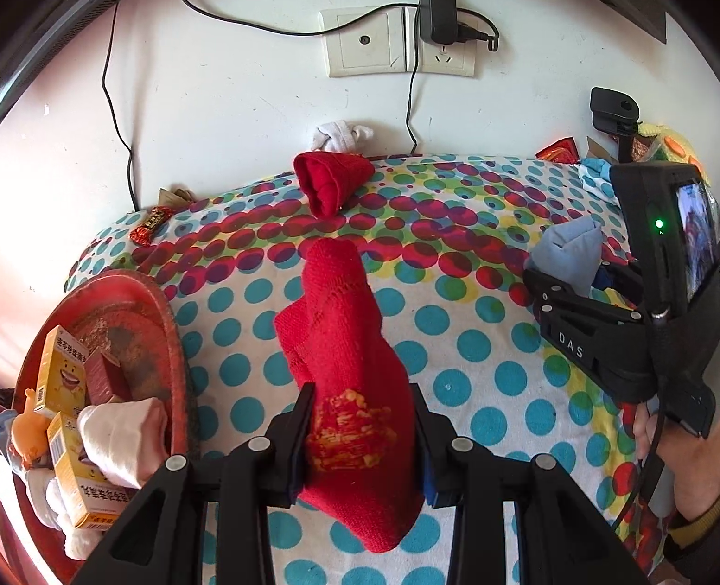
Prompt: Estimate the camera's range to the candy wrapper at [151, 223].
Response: Relative to the camera, the candy wrapper at [151, 223] sits at a depth of 27.8 centimetres.

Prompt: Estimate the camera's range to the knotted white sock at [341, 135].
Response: Relative to the camera, the knotted white sock at [341, 135] sits at a depth of 27.3 centimetres.

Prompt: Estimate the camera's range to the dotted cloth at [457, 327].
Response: Relative to the camera, the dotted cloth at [457, 327] sits at a depth of 18.8 centimetres.

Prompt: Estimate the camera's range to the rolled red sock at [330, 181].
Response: Relative to the camera, the rolled red sock at [330, 181] sits at a depth of 23.4 centimetres.

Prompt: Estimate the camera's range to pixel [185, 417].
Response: Relative to the camera, pixel [185, 417] sits at a depth of 12.2 centimetres.

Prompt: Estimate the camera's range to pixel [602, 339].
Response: Relative to the camera, pixel [602, 339] sits at a depth of 9.9 centimetres.

